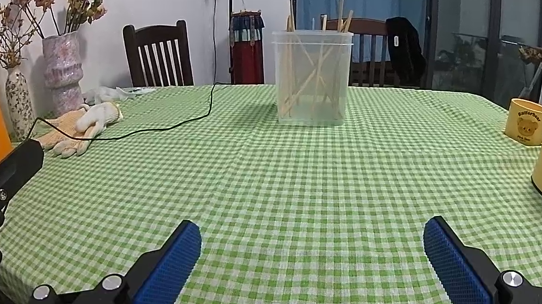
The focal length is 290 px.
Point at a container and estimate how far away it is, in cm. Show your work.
Location: (313, 77)
Edge pixels: (276, 77), (348, 77)
Span in pixels = 348 − 276 = 72 px
True span ≈ 13.3 cm
Distance from the camera = focal length × true span / span in pixels = 290 × 13.3 / 72 = 53.6 cm
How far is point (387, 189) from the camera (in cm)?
35.0
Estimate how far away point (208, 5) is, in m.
1.778
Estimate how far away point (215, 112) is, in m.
0.621
